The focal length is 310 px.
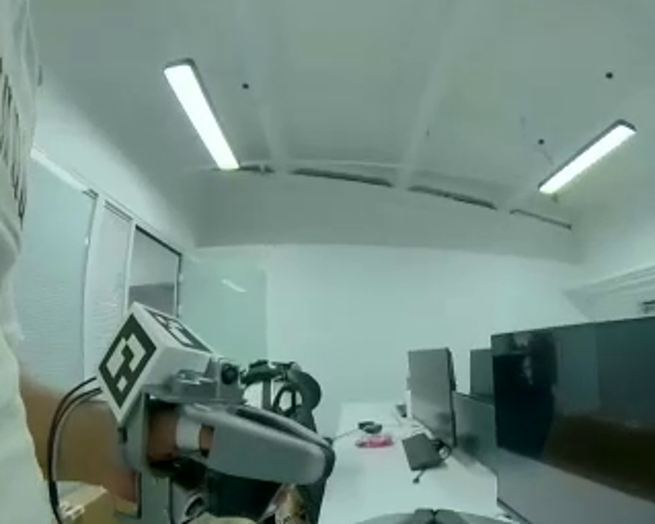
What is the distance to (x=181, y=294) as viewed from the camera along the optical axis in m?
3.576

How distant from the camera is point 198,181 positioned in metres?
3.954

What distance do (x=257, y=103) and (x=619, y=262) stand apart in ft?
14.479

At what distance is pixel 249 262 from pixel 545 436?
3636mm

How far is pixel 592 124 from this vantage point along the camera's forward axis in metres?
2.400

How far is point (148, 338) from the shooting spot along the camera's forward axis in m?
0.220

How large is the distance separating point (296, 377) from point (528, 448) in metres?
0.833

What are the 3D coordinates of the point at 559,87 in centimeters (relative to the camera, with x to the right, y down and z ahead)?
(184.5, -171.5, 222.7)

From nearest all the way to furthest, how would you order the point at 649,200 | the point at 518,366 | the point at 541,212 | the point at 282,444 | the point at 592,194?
the point at 282,444, the point at 518,366, the point at 649,200, the point at 592,194, the point at 541,212

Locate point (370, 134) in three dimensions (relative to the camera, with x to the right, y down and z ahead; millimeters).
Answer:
(413, -1414, 3508)

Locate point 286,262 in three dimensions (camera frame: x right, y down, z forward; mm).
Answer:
(-466, -5, 3729)

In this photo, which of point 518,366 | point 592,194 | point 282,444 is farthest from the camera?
point 592,194

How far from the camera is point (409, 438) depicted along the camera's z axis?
127.8 centimetres

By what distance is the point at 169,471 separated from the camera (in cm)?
20.2

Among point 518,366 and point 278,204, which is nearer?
point 518,366

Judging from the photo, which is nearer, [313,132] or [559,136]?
[559,136]

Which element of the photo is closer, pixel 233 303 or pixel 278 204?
pixel 233 303

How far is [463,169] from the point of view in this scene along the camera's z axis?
3.751 m

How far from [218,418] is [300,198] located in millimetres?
3983

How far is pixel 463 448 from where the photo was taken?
1044 mm

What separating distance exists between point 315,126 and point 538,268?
3.270m

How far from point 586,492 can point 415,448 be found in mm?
1016

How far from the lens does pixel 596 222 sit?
331.9 centimetres
